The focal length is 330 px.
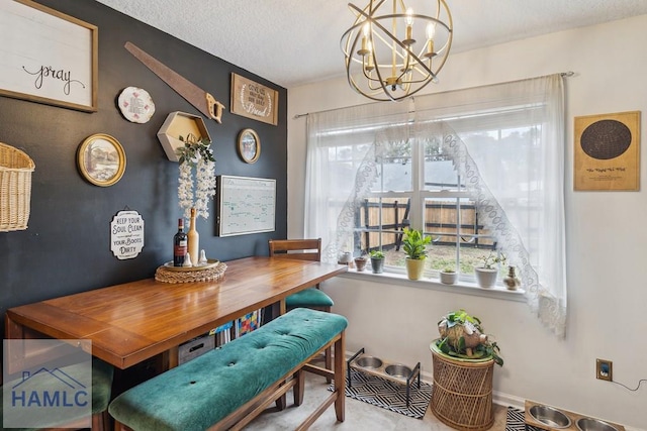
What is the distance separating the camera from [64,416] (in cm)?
115

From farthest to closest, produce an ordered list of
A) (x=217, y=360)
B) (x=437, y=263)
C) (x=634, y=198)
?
(x=437, y=263) > (x=634, y=198) > (x=217, y=360)

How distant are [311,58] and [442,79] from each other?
0.99m

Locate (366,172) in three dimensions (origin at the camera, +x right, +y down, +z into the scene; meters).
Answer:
(0.36, -0.36, 2.71)

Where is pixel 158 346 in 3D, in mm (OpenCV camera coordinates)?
(-564, 448, 1117)

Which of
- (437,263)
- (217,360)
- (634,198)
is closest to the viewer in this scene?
(217,360)

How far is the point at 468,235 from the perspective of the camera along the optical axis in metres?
2.44

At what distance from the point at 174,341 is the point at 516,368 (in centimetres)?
216

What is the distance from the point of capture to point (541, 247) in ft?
6.80

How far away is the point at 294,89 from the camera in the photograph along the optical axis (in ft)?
10.3

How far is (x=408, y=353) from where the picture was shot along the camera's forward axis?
8.36 feet

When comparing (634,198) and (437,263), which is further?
(437,263)

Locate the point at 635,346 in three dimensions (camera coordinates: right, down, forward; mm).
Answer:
(1801, 759, 1892)

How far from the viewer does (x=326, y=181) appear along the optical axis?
2.91 meters

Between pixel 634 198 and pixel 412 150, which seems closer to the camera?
pixel 634 198

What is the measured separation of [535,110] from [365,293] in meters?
1.79

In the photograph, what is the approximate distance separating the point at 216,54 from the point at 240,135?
61 centimetres

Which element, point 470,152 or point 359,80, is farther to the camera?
point 359,80

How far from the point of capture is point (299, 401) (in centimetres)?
216

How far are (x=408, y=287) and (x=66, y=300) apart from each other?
2.14 meters

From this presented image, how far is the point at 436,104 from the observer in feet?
7.97

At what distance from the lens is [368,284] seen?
108 inches

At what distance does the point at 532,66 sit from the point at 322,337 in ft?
7.11
